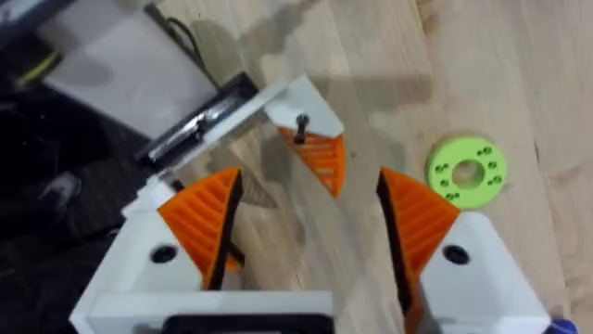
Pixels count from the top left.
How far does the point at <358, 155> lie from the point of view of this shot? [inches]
16.8 inches
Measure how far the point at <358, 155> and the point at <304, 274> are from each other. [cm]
18.5 centimetres
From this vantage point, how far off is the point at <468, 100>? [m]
0.400 metres
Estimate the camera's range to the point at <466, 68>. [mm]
392 millimetres
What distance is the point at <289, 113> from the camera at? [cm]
24.8 centimetres
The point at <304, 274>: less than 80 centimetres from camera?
yes
